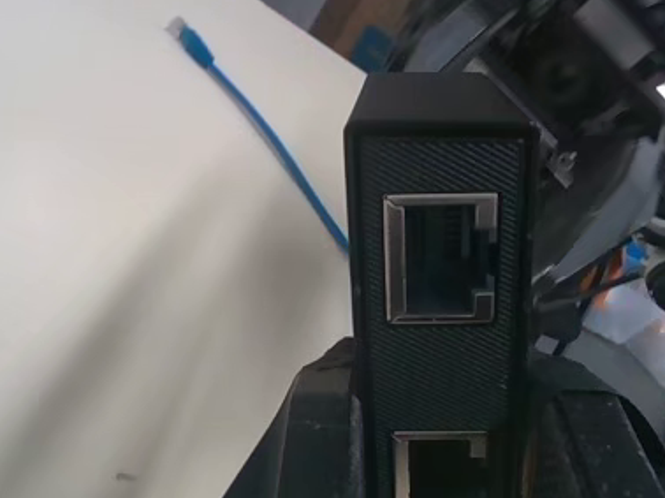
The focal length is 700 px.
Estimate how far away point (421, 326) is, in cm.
8.1
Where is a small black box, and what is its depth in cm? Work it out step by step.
Location: (440, 150)
Edge pixels: (354, 321), (526, 321)
Size in pixels = 526 - 354 = 172 px
Physical size ~ 2.0 cm
Distance = focal length * physical size / size in pixels = 700 * 2.0 / 172 = 8.1 cm
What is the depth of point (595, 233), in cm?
14.7
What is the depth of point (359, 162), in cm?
7.8
